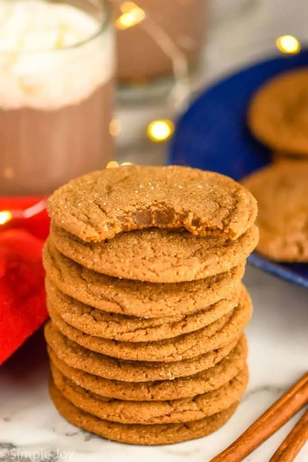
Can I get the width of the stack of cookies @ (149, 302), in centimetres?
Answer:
To grasp the stack of cookies @ (149, 302), the gripper must open about 7.2 cm.
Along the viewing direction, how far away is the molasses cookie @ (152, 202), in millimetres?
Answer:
The molasses cookie @ (152, 202) appears at a camera distance of 377 mm.
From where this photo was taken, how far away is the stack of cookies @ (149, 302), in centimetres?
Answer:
The stack of cookies @ (149, 302) lies at roughly 36.0 cm from the camera.
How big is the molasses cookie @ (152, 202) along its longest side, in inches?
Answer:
Measured end to end, the molasses cookie @ (152, 202) is approximately 2.9 in.
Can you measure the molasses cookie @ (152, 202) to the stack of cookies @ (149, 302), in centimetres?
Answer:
Taking depth into account, the molasses cookie @ (152, 202) and the stack of cookies @ (149, 302) are 3.8 cm apart.
